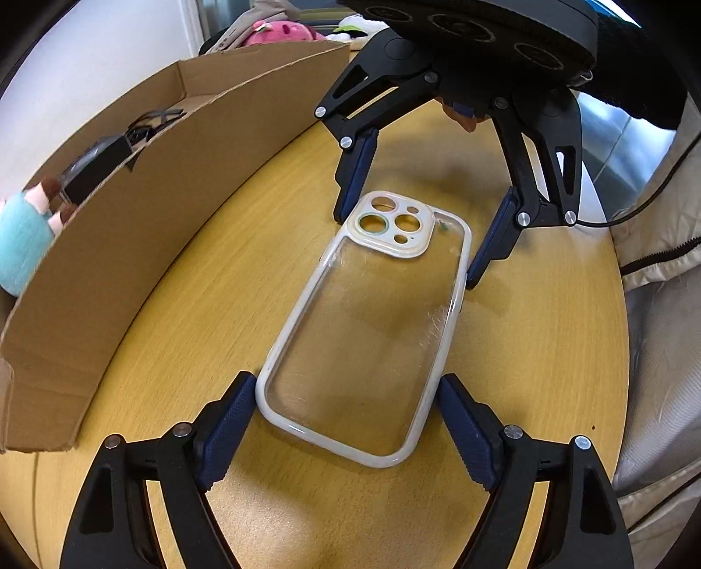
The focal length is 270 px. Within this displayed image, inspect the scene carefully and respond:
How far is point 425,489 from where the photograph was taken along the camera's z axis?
98mm

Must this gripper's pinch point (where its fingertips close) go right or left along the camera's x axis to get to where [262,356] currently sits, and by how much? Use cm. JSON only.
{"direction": "left", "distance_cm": 4.1}

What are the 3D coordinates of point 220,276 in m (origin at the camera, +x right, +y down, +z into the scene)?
(-0.074, -0.015, 0.146)

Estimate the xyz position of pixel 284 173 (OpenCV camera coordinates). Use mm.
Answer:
(-49, -101, 191)

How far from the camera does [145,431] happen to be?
0.104 metres

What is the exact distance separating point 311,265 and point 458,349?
93 millimetres

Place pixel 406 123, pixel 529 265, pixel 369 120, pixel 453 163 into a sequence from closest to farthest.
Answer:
1. pixel 369 120
2. pixel 529 265
3. pixel 453 163
4. pixel 406 123

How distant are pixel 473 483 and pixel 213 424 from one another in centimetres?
11.8

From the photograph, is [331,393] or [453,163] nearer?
[331,393]

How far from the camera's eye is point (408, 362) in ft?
0.407

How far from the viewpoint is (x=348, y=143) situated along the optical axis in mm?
131

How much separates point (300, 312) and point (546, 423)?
0.150 metres

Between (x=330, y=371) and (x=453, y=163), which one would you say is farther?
(x=453, y=163)

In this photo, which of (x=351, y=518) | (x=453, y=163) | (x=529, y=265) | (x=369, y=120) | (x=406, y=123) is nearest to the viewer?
(x=351, y=518)

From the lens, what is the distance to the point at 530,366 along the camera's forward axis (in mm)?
123

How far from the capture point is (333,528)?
9.0cm

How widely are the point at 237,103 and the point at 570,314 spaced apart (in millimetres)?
256

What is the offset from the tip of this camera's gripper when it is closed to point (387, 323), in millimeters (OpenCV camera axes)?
(21, -24, 2)

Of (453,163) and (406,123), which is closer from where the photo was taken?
(453,163)

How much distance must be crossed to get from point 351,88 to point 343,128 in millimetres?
30

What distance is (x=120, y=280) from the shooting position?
0.105m

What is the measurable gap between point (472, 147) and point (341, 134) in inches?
6.70

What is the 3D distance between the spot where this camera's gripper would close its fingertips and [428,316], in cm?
5.1

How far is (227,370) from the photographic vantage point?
0.123m

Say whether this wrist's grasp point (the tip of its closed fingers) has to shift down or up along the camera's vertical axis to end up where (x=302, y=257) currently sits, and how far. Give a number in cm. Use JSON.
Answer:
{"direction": "up", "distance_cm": 6.0}

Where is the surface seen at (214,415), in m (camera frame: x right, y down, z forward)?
(-0.046, 0.039, 0.079)

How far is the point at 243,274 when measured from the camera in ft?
0.483
